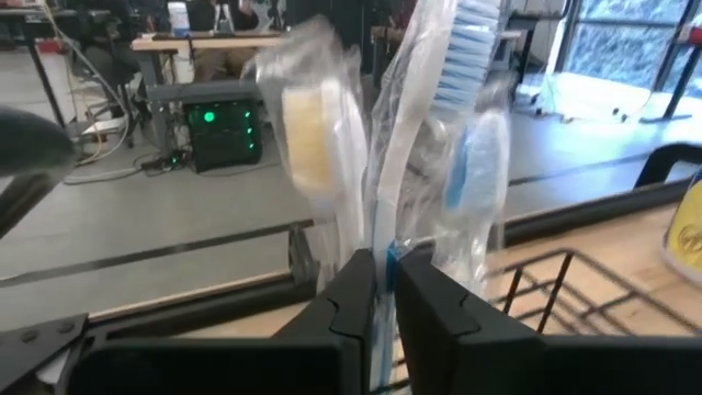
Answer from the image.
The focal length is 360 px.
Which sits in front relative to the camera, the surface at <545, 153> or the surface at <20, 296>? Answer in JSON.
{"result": "surface at <20, 296>"}

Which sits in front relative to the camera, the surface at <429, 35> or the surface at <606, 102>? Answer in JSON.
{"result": "surface at <429, 35>"}

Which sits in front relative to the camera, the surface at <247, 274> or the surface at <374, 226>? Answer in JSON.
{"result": "surface at <374, 226>"}

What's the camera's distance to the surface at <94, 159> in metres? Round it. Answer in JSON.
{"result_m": 2.8}

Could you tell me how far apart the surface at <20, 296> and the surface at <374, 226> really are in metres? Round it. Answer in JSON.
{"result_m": 2.0}

